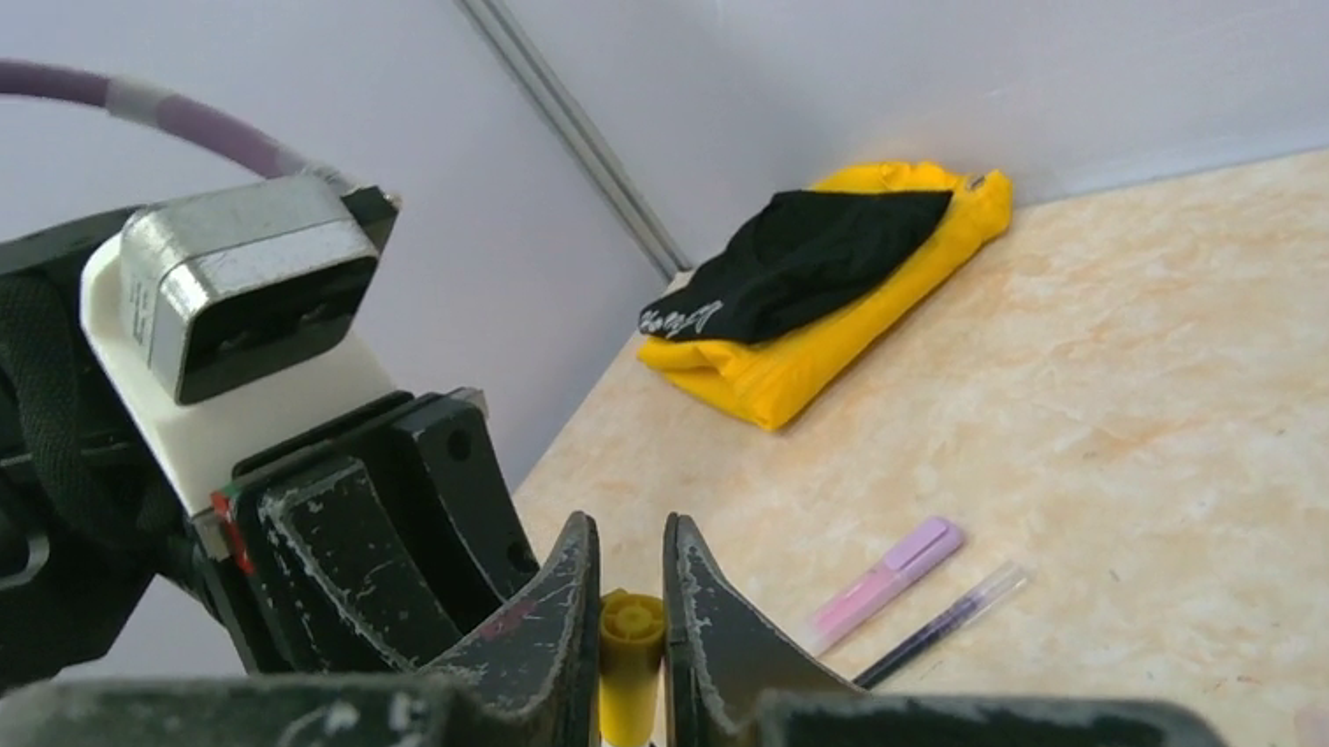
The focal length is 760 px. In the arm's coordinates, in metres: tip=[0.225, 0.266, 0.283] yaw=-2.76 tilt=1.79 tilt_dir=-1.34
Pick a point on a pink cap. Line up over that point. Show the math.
Pink cap: pixel (932, 543)
Where the gripper would land: below the image
Gap right in the image ≈ 0.021 m
Gap up in the image ≈ 0.211 m
Image right, in the arm's axes = (cos(yaw), sin(yaw)) = (cos(-2.76), sin(-2.76)) = (-0.928, -0.372)
Image up, in the arm's axes = (-sin(yaw), cos(yaw)) = (0.372, -0.928)
Move = gap right × image right + gap up × image up = 0.021 × (-0.928, -0.372) + 0.211 × (0.372, -0.928) = (0.059, -0.204) m
New position = tip + move = (0.225, 0.266) + (0.059, -0.204) = (0.284, 0.062) m
Length of the move = √(0.059² + (-0.204)²) = 0.212 m
Lined up to begin with (within 0.02 m)? 0.212 ≥ 0.02, so no
